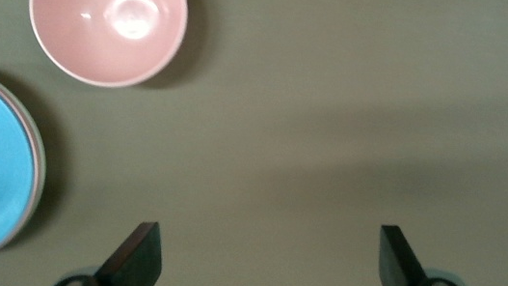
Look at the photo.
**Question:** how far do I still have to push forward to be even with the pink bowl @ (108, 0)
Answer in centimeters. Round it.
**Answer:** 22 centimeters

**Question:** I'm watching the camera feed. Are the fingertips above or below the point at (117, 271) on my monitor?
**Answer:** above

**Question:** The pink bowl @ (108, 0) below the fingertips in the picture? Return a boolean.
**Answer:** false

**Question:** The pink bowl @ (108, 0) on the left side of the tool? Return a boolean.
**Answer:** true

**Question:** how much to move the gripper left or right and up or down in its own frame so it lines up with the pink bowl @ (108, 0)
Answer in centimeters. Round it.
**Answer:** left 18 centimeters, then up 13 centimeters

